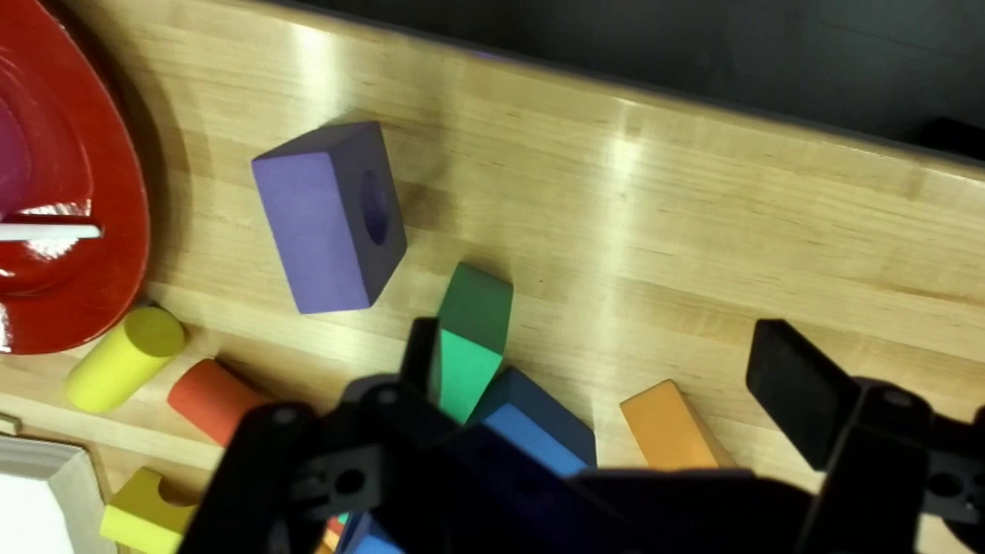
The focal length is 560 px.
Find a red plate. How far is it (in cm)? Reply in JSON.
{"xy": [115, 192], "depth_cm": 32.0}
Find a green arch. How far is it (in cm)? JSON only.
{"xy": [469, 373], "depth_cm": 27.3}
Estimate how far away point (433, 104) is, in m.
0.294
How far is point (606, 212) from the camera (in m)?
0.308
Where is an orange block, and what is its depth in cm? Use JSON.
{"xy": [667, 430], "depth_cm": 34.2}
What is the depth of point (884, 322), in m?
0.317
